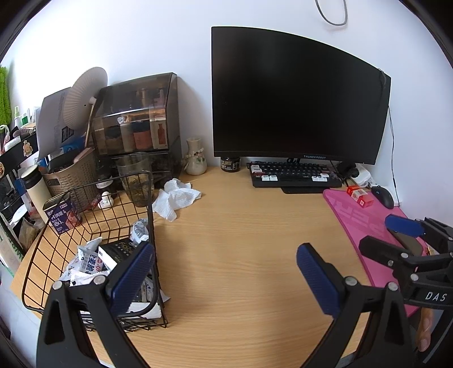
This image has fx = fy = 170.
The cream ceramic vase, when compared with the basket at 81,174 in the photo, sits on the right.
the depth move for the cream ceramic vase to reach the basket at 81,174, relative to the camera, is closer
